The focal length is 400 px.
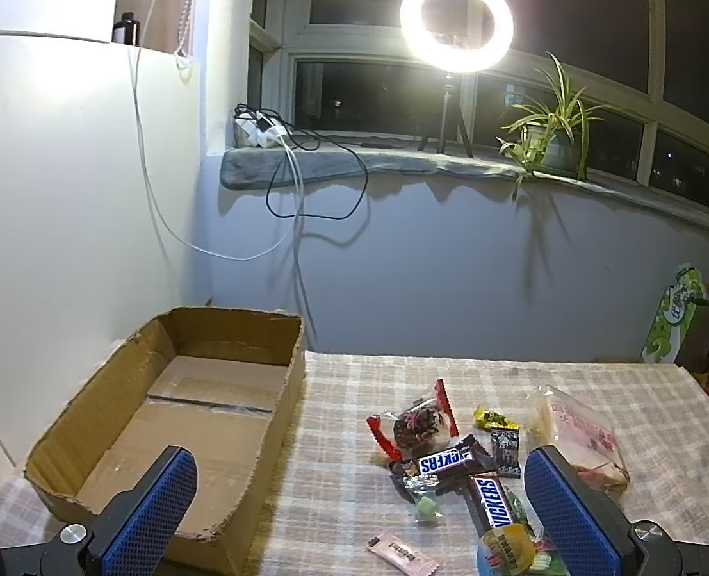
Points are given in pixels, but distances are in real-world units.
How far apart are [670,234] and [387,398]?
2.897 ft

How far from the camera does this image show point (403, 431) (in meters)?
0.306

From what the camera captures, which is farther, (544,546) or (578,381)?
(578,381)

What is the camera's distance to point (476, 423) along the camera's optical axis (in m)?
0.346

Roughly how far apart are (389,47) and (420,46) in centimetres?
59.5

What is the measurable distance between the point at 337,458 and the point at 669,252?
97.1 centimetres

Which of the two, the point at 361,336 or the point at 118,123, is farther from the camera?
the point at 361,336

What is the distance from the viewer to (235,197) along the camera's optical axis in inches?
30.29

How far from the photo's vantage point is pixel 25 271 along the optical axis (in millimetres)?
291

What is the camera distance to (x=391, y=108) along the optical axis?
1396 millimetres

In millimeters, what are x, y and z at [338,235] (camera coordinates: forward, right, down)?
(798, -32, -107)

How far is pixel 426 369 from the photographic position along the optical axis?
0.428m

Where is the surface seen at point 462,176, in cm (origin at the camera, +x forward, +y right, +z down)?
(74.1, 21.1, -22.4)

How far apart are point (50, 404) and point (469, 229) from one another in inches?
30.25

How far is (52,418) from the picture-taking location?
0.320m

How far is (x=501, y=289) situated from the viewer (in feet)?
2.722
